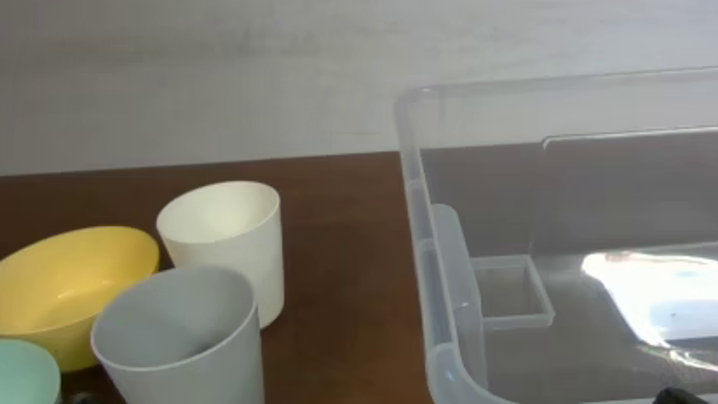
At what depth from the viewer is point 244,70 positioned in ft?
1.98

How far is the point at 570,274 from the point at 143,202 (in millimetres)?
415

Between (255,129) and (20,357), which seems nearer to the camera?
(20,357)

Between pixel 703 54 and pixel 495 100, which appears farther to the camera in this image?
pixel 703 54

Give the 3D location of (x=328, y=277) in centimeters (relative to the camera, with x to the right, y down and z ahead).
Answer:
(-2.3, 5.8, 42.8)

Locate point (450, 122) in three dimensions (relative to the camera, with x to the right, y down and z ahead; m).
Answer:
(0.061, -0.052, 0.374)

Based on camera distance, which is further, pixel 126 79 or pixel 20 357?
pixel 126 79

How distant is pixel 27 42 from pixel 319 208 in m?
0.37

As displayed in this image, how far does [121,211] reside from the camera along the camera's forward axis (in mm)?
570

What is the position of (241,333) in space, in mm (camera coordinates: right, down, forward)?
(-53, 60, 256)

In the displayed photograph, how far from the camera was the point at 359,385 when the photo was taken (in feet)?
1.08

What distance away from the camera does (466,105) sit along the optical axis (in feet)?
1.21

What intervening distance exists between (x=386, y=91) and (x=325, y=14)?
0.10 metres

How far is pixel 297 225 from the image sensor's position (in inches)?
19.89

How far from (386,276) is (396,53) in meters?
0.26

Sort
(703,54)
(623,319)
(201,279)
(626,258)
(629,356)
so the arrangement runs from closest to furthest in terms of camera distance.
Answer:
(201,279) → (629,356) → (623,319) → (626,258) → (703,54)

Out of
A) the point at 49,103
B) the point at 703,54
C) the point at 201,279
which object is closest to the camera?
the point at 201,279

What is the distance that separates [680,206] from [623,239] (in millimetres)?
46

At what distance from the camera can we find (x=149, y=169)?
2.166ft

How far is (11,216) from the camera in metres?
0.58

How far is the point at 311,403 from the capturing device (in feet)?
1.05

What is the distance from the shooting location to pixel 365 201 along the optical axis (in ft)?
1.75

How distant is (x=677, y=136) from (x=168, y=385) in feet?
1.13
